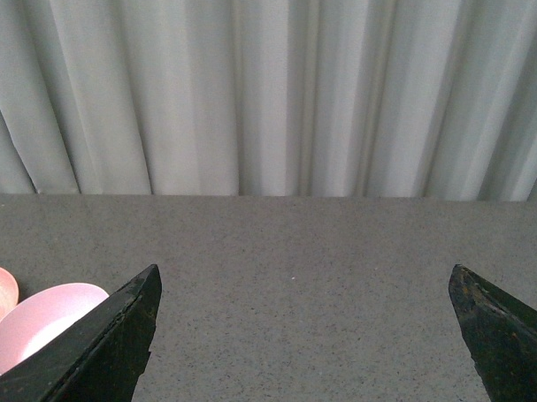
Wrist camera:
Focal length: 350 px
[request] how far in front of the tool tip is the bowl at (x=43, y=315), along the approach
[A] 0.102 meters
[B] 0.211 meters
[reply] [B]
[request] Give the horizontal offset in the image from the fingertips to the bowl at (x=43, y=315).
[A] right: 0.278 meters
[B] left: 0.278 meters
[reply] [B]
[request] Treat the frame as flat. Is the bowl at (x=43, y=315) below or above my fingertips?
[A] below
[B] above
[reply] [A]
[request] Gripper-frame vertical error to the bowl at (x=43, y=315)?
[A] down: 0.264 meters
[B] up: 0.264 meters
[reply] [A]
